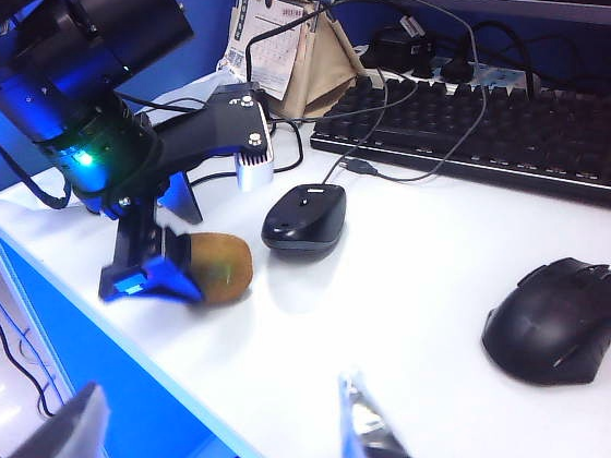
| jaw tips to the black mouse located at (547, 335) forward along the gripper's axis | 152 mm |
| the black mouse located at (547, 335) offset left or right of the fingertips | right: 173 mm |
